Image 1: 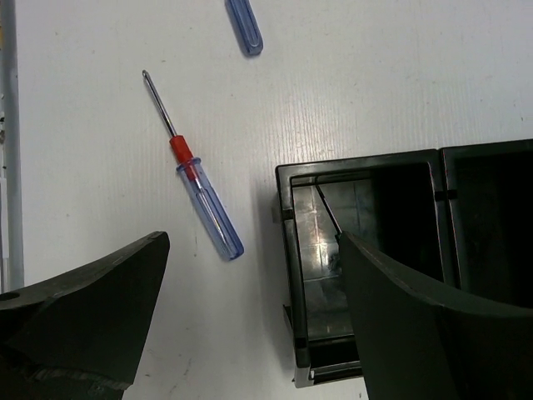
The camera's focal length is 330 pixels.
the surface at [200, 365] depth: 30 centimetres
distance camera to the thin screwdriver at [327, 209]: 31 centimetres
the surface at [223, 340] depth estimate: 30 centimetres
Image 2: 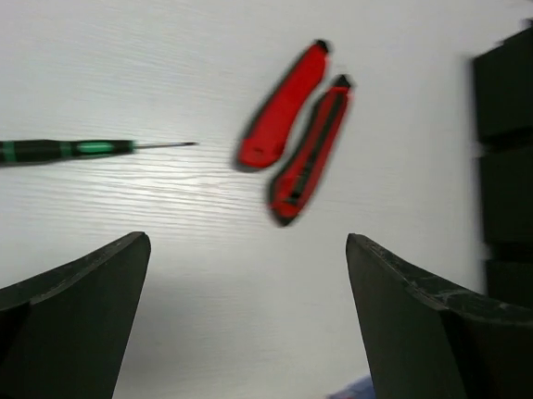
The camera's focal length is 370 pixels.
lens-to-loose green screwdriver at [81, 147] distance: 26 centimetres
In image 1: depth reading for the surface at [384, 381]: 10 centimetres
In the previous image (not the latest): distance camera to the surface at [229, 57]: 31 centimetres
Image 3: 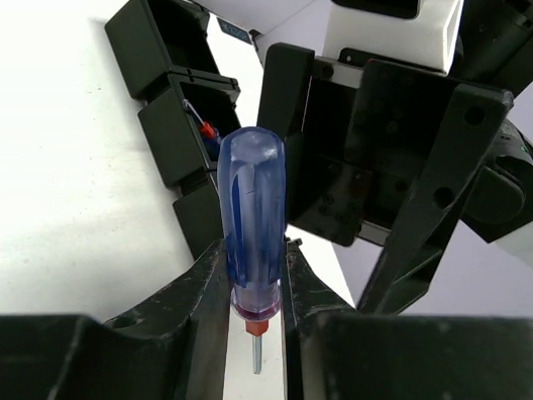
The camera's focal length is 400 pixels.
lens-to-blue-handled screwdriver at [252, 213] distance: 11 centimetres
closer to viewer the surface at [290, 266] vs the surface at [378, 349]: the surface at [378, 349]
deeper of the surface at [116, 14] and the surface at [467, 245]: the surface at [467, 245]
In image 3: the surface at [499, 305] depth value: 73 centimetres
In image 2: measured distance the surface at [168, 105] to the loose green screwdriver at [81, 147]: 8 centimetres
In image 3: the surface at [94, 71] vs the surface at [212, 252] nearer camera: the surface at [212, 252]
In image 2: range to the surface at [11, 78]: 26 centimetres
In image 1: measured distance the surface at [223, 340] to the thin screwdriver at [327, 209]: 15 centimetres
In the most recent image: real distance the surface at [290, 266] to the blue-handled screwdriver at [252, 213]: 2 centimetres
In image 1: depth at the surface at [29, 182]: 29 centimetres
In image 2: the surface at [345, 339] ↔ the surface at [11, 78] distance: 35 centimetres
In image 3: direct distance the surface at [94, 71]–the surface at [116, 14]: 8 centimetres
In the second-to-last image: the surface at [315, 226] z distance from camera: 35 centimetres
